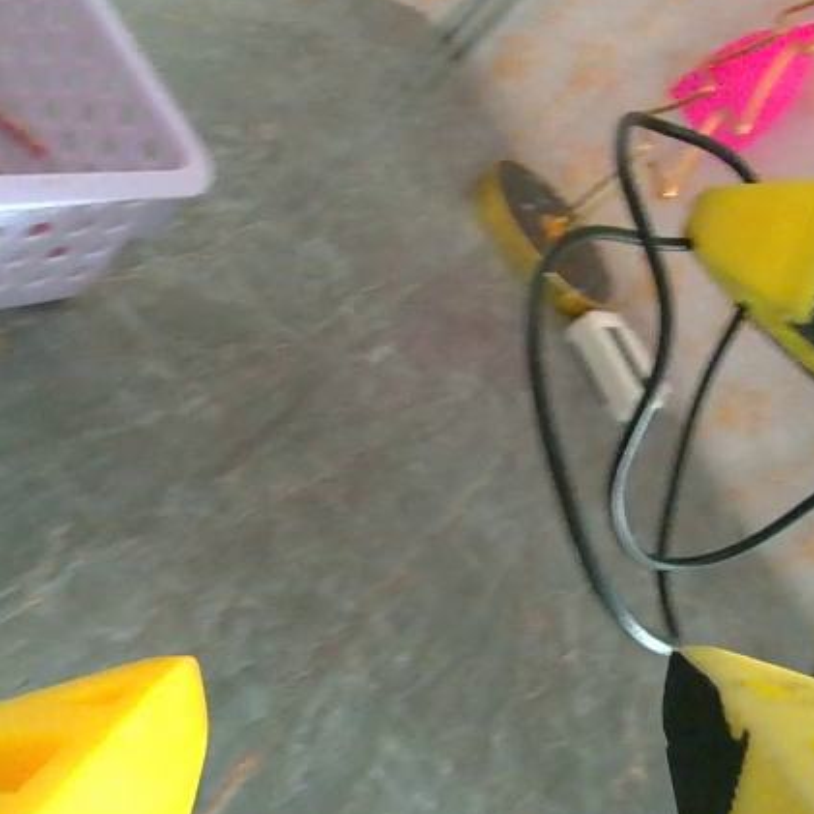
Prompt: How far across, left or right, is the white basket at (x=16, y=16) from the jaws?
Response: left 15.3 centimetres

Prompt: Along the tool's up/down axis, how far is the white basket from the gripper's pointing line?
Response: up 8.2 centimetres

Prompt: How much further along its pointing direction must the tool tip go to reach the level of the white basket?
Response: 23.9 centimetres

